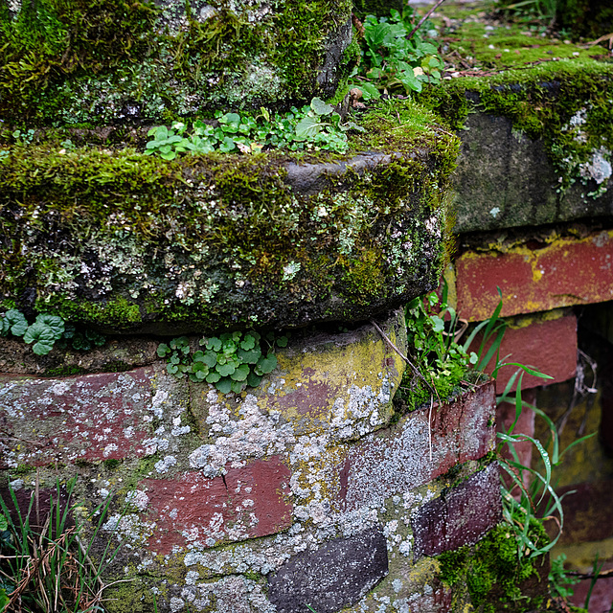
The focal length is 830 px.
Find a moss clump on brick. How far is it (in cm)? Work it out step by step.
Location: (497, 573)
Edges: (441, 576), (547, 570)
Size in the image = sqrt((547 - 441)^2 + (576 - 570)^2) = 106 px
Actual size: about 9.9 cm
Distance = focal length * actual size / size in the image = 830 * 9.9 / 106 = 77.5 cm
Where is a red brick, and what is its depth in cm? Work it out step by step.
Location: (412, 449)
Edges: (339, 495), (494, 407)
Size in the image = sqrt((494 - 339)^2 + (495 - 407)^2) = 178 px
Actual size: about 15.2 cm
Distance = focal length * actual size / size in the image = 830 * 15.2 / 178 = 70.9 cm
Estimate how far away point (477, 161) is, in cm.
79.7
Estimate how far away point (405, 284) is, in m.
0.644
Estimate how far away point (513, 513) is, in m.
0.822
